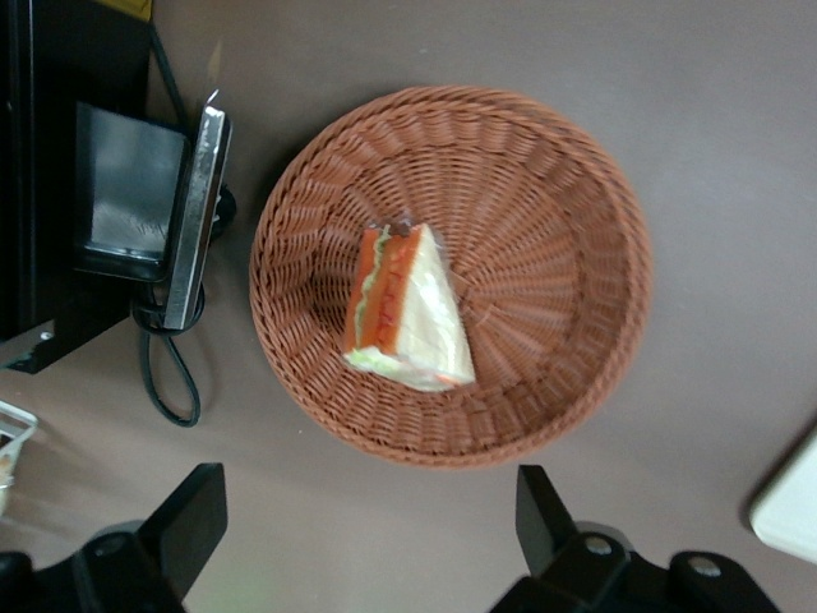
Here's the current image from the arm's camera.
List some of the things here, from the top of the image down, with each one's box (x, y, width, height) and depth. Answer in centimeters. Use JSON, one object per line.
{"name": "black metal machine", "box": [0, 0, 235, 427], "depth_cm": 33.9}
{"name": "brown wicker basket", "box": [250, 87, 401, 380], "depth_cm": 38.0}
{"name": "wrapped sandwich", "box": [343, 225, 132, 166], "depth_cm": 29.9}

